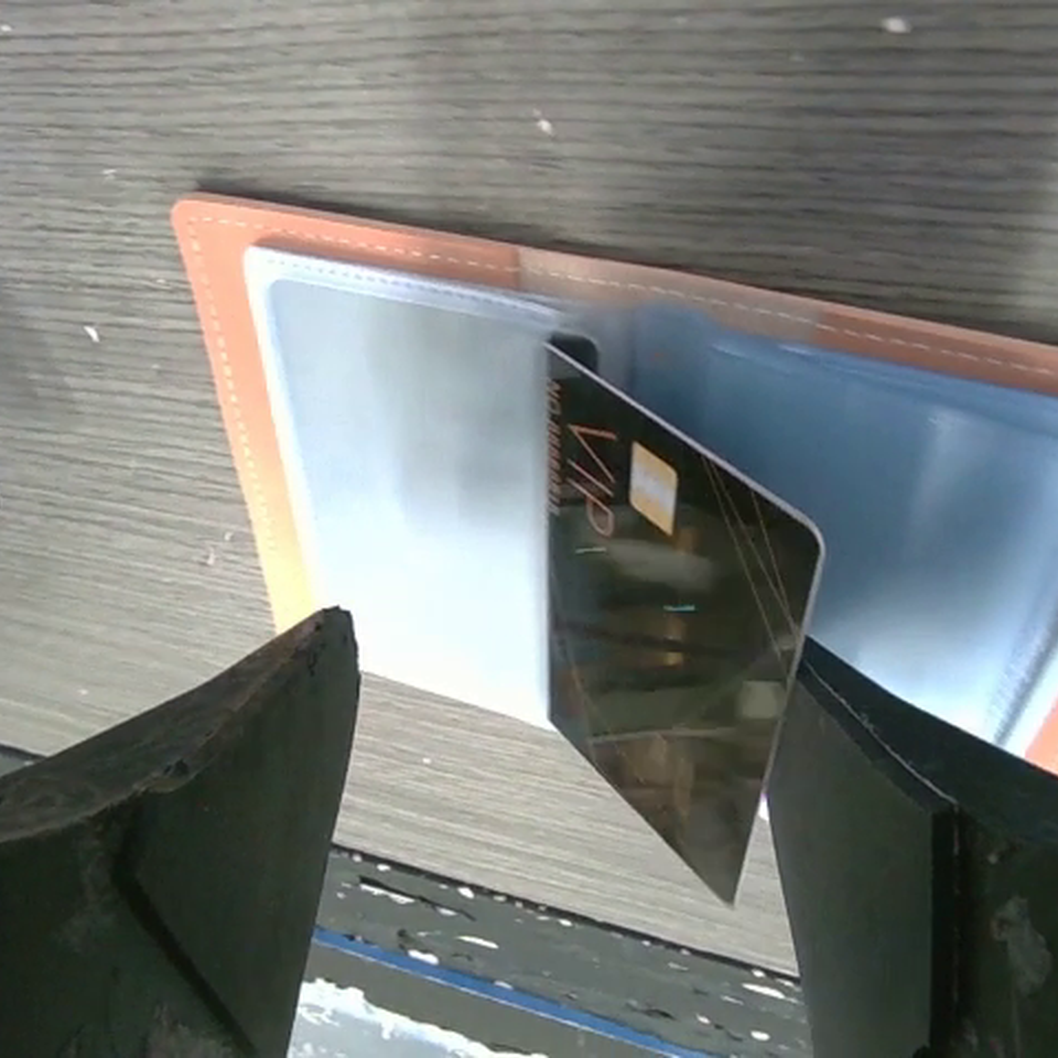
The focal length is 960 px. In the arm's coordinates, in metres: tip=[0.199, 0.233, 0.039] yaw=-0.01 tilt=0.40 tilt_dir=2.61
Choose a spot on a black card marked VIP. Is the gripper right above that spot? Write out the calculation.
Black card marked VIP: at (664, 607)
Going straight down, the gripper lands at: (569, 608)
Offset right in the image ~ 0.017 m
Offset up in the image ~ 0.012 m
Image right, in the arm's axes = (cos(yaw), sin(yaw)) = (cos(-0.01), sin(-0.01)) = (1.000, -0.010)
Image up, in the arm's axes = (-sin(yaw), cos(yaw)) = (0.010, 1.000)
Move = offset right * image right + offset up * image up = 0.017 * (1.000, -0.010) + 0.012 * (0.010, 1.000) = (0.017, 0.012) m
Goal = tip + move = (0.199, 0.233) + (0.017, 0.012) = (0.216, 0.245) m
Length of the move = sqrt(0.017**2 + 0.012**2) = 0.021 m
Lined up (within 0.02 m)? 0.021 >= 0.02, so no
